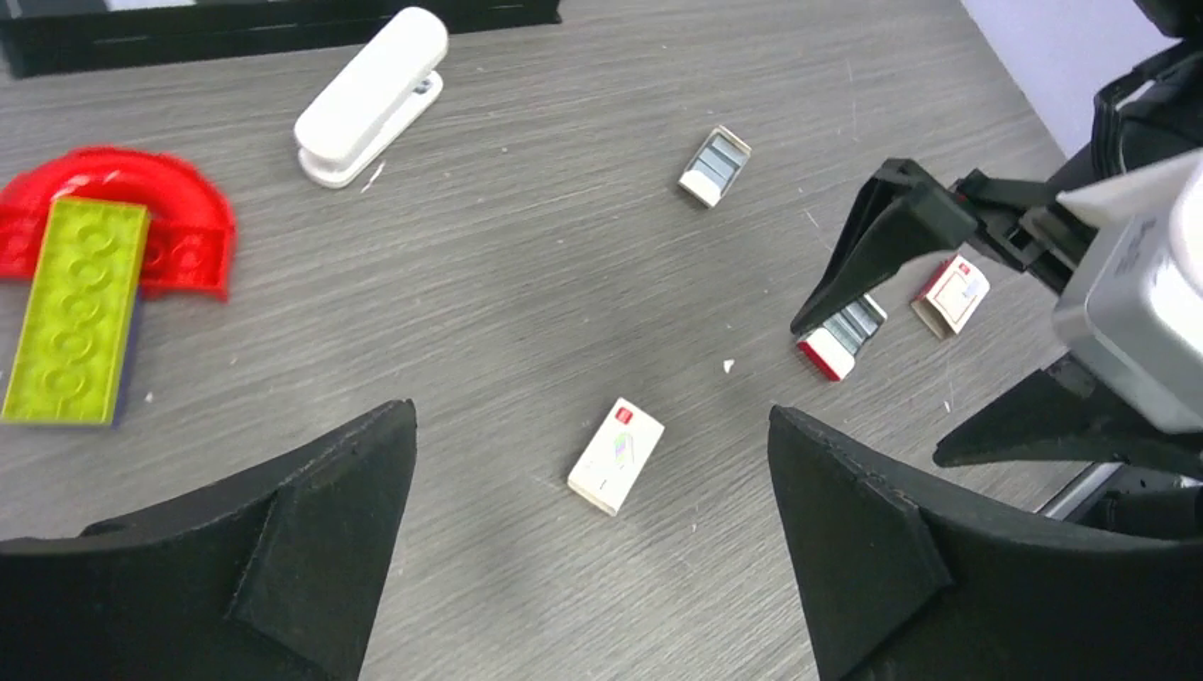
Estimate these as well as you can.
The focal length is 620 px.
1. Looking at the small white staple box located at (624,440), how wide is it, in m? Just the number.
0.030
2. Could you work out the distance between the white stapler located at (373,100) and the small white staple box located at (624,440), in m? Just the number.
0.221
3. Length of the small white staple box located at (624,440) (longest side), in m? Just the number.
0.056
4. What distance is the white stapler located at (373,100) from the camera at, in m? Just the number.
0.316
